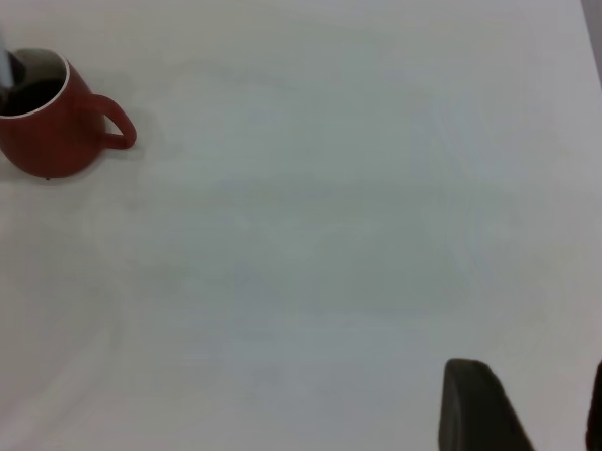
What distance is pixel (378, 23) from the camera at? About 25.9 inches.
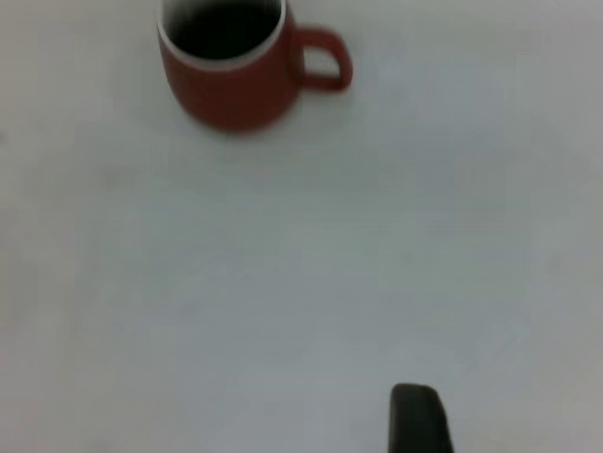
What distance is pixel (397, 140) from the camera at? About 20.0 inches.
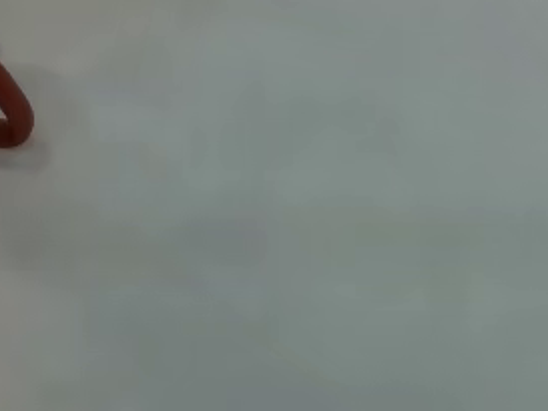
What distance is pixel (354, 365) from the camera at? About 20.4 inches.
